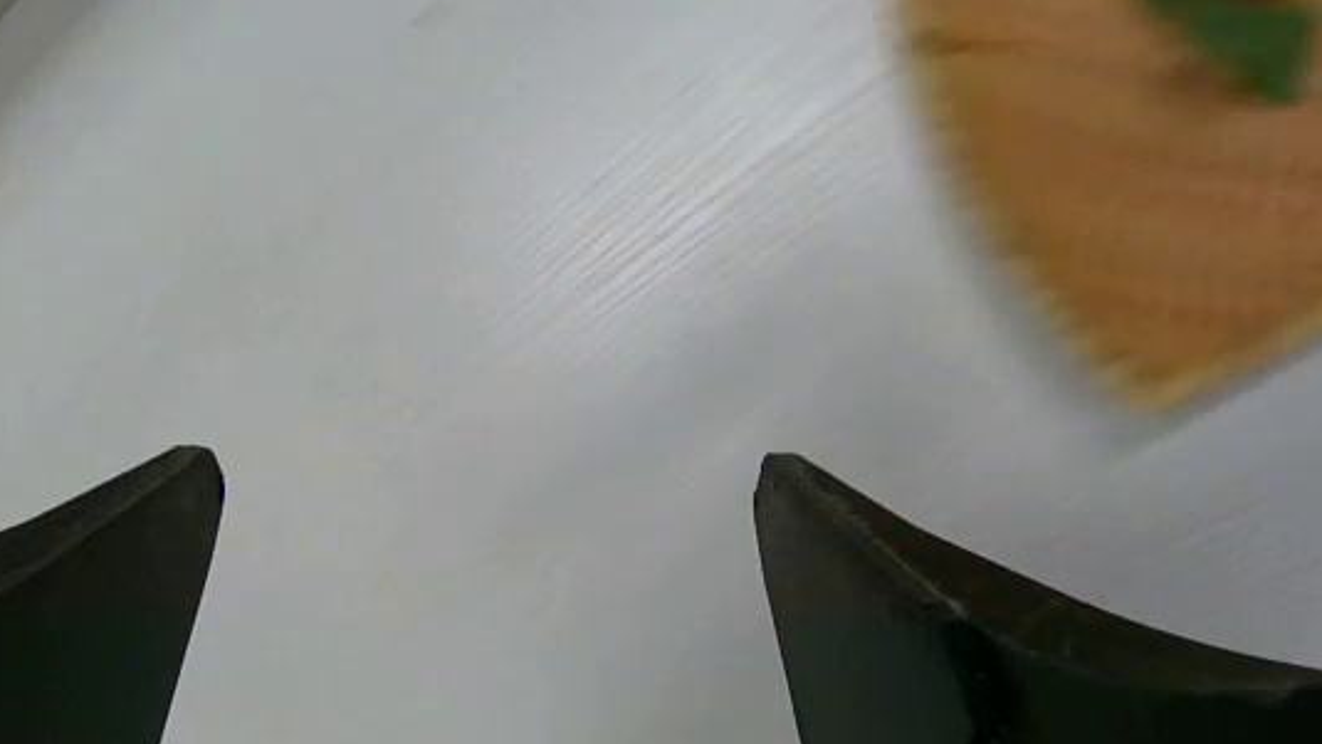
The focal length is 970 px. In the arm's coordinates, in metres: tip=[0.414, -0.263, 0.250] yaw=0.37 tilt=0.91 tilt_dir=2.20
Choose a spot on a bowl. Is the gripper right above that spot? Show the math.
Bowl: at (1093, 156)
Going straight down, the gripper lands at: (703, 398)
Gap right in the image: about 0.128 m
Gap up in the image: about 0.080 m
Image right, in the arm's axes = (cos(yaw), sin(yaw)) = (cos(0.37), sin(0.37)) = (0.932, 0.362)
Image up, in the arm's axes = (-sin(yaw), cos(yaw)) = (-0.362, 0.932)
Move = gap right * image right + gap up * image up = 0.128 * (0.932, 0.362) + 0.080 * (-0.362, 0.932) = (0.090, 0.121) m
Target = tip + move = (0.414, -0.263) + (0.090, 0.121) = (0.504, -0.142) m
Length of the move = sqrt(0.090^2 + 0.121^2) = 0.151 m
Lined up (within 0.02 m)? 0.151 >= 0.02, so no
